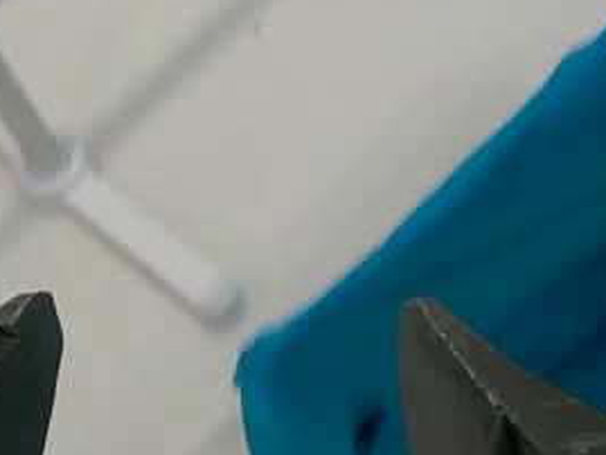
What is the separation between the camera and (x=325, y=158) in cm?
65.3

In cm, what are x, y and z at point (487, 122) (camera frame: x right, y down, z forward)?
(13.3, -7.6, 64.8)

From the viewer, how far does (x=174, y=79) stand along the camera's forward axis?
0.708 metres

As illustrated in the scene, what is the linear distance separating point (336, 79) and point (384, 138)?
6.7 centimetres

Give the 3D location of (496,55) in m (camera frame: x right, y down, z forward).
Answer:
(0.146, -0.131, 0.675)

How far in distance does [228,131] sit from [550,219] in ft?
1.305

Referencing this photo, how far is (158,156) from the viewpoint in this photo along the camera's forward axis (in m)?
0.676

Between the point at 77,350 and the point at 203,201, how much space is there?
0.460ft

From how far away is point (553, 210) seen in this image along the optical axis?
0.307 metres

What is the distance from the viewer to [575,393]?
533 mm

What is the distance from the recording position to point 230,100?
2.268 feet

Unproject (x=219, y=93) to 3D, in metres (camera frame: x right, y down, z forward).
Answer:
(-0.066, -0.106, 0.695)

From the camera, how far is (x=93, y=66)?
728 millimetres

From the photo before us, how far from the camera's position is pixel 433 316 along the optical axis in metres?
0.134

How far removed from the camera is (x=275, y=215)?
63.7 cm
